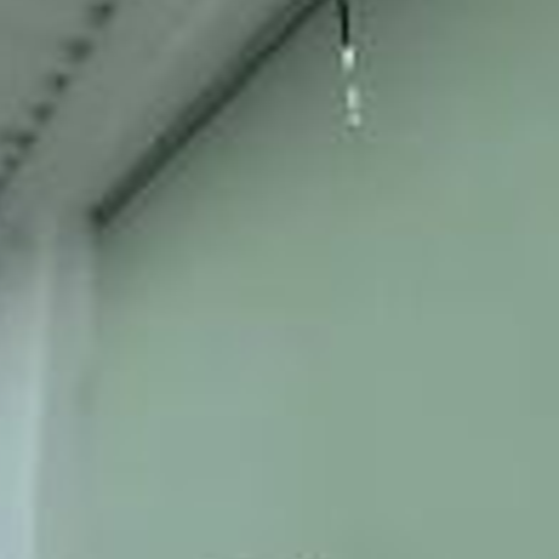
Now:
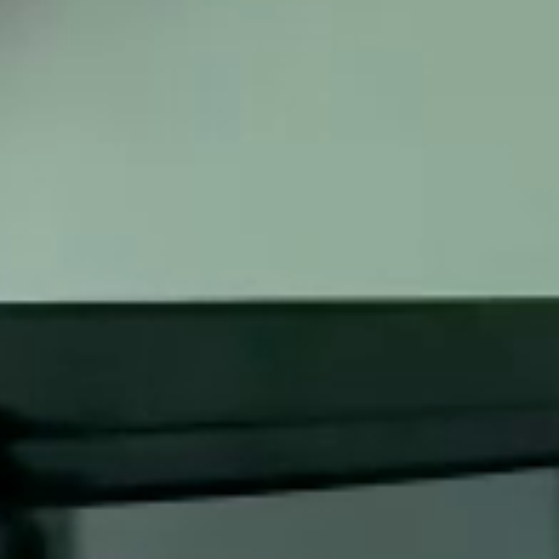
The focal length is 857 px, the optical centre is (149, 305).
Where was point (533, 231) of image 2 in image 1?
out of view
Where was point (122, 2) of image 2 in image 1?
[296, 225]
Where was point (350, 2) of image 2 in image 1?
[526, 236]
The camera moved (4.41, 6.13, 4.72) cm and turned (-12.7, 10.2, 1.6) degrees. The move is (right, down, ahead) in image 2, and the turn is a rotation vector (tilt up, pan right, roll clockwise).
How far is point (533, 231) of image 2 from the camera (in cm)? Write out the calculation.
Same point in image 1: out of view, so can't triangulate
Estimated depth ≈ 112.5 cm
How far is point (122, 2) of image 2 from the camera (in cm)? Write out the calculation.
Same point in image 1: (296, 225)
Lens distortion: too large to triangulate
Estimated depth ≈ 202.8 cm
